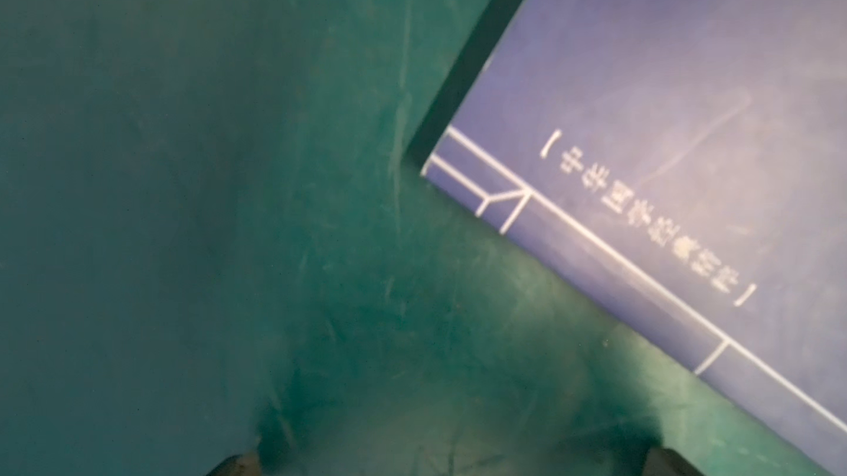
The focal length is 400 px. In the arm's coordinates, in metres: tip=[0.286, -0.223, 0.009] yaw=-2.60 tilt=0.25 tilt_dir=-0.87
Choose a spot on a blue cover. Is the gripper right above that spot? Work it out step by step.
Blue cover: at (739, 131)
Where the gripper would land: (457, 438)
Offset right in the image ≈ 0.053 m
Offset up in the image ≈ 0.069 m
Image right, in the arm's axes = (cos(yaw), sin(yaw)) = (cos(-2.60), sin(-2.60)) = (-0.857, -0.516)
Image up, in the arm's axes = (-sin(yaw), cos(yaw)) = (0.516, -0.857)
Move = offset right * image right + offset up * image up = 0.053 * (-0.857, -0.516) + 0.069 * (0.516, -0.857) = (-0.010, -0.086) m
Target = tip + move = (0.286, -0.223) + (-0.010, -0.086) = (0.276, -0.309) m
Distance to move = sqrt((-0.010)^2 + (-0.086)^2) = 0.087 m
Lined up (within 0.02 m)? 0.087 >= 0.02, so no
